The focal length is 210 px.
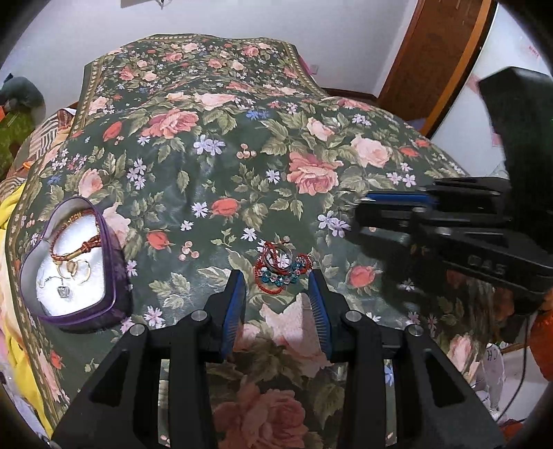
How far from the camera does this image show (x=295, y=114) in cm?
22.3

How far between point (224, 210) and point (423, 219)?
14.5 cm

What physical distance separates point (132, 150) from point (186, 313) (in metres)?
0.159

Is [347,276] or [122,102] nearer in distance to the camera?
[347,276]

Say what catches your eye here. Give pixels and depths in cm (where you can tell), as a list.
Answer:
- wooden door (432,69)
- floral bedspread (241,155): 18.7 cm
- purple heart-shaped box (72,269)

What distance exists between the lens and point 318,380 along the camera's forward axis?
106mm

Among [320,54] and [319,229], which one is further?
[320,54]

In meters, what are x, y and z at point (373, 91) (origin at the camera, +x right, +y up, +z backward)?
(1.050, 1.439, -1.828)

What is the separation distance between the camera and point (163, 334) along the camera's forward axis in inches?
2.60

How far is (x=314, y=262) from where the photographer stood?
0.159 meters

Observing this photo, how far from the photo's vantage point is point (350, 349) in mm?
64

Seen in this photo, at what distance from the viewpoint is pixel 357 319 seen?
0.075m

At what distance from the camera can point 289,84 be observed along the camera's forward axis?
0.549m

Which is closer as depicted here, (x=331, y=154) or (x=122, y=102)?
(x=331, y=154)

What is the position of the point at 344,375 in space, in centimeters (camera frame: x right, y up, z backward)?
(4.3, -9.9, -10.6)

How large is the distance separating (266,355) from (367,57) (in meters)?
2.241

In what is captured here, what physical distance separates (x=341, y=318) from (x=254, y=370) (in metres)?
0.072

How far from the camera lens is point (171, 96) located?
215 mm
